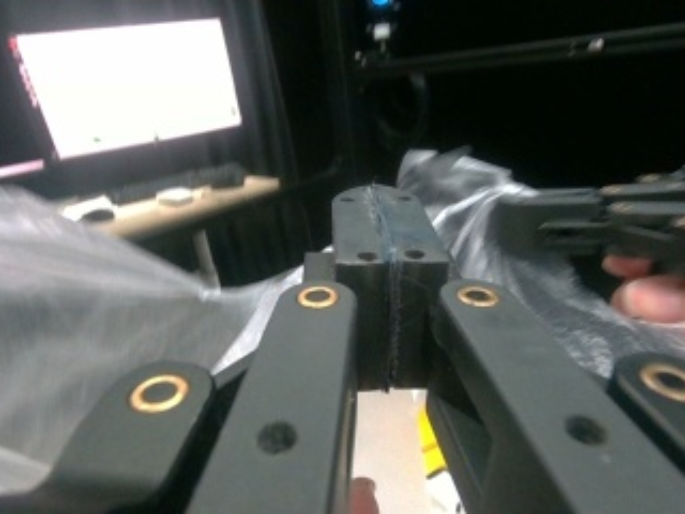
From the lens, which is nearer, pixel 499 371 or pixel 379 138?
pixel 499 371

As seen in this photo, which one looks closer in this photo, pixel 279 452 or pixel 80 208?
pixel 279 452

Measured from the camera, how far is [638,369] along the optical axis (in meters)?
0.060

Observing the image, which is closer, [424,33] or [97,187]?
[424,33]

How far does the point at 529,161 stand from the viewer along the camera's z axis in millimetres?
1108

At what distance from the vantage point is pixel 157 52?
55.98 inches

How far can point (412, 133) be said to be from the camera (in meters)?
1.304

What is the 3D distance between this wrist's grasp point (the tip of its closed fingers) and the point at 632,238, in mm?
120

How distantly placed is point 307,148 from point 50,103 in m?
0.747

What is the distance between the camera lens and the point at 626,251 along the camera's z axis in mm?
174

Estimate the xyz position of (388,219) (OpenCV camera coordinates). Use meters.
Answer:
(0.011, -0.009, 0.110)

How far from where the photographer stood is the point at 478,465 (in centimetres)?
7.2

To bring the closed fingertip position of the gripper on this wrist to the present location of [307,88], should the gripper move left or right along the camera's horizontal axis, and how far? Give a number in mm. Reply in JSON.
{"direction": "left", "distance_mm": 114}

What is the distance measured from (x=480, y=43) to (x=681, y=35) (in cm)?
40.8

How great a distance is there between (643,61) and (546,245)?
92.6 cm

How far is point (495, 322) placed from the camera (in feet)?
0.233

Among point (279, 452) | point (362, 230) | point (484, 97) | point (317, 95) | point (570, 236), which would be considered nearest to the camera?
point (279, 452)

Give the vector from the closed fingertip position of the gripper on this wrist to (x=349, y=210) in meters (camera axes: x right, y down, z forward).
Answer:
(-0.004, -0.007, 0.011)

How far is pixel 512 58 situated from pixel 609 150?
0.286 metres

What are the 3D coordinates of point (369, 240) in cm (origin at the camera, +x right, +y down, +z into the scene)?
(0.6, -0.3, 10.0)

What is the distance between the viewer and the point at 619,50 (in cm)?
84.6

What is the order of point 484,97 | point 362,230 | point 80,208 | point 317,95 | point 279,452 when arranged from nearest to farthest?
point 279,452
point 362,230
point 484,97
point 80,208
point 317,95

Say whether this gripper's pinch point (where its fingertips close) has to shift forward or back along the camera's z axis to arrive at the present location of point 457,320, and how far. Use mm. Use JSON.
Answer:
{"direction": "back", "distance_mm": 35}

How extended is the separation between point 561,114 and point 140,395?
1137mm

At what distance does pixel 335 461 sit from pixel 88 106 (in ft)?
5.254

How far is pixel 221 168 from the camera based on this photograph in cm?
157.4

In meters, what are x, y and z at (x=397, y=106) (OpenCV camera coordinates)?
(0.155, -0.427, 1.313)
